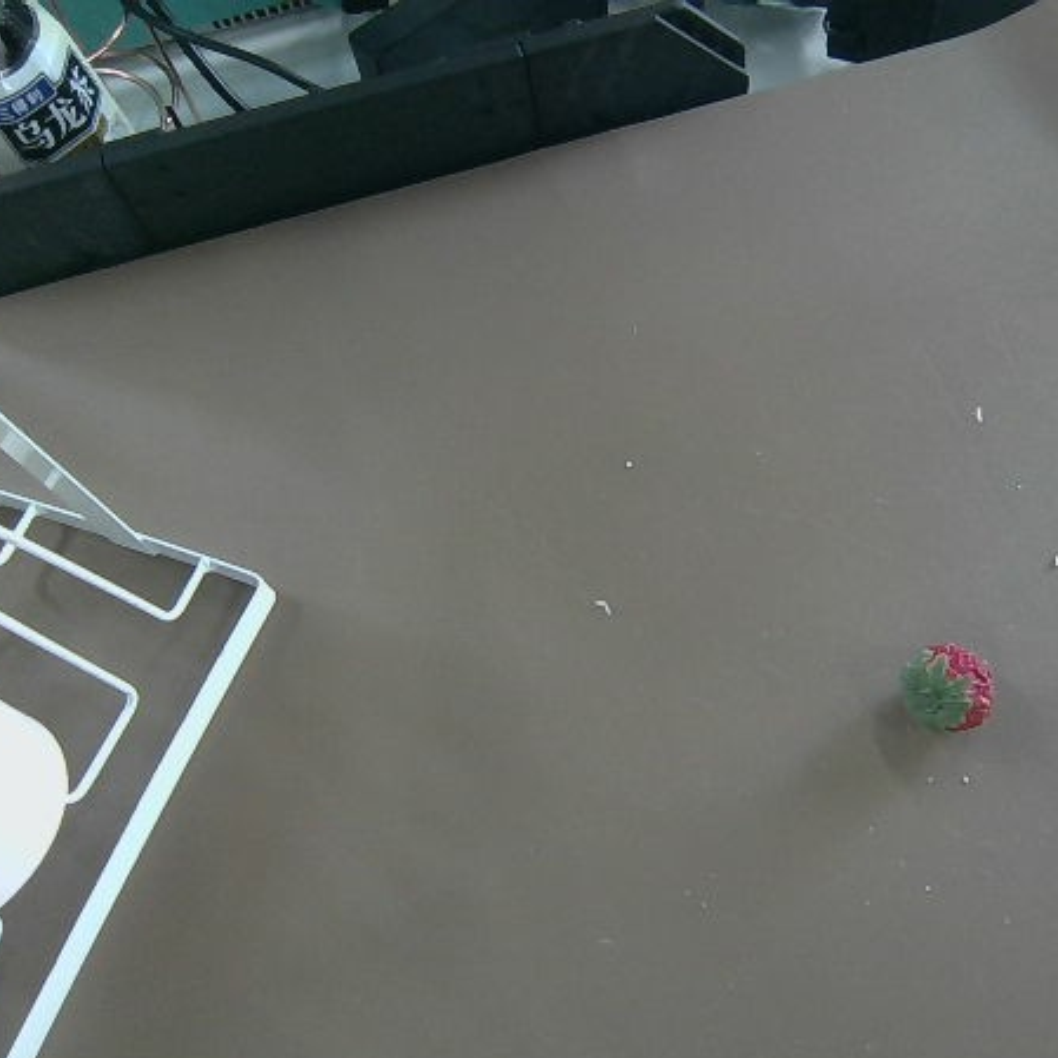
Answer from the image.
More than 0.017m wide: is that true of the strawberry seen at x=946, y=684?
Yep
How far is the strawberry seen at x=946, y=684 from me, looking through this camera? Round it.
38cm from the camera.
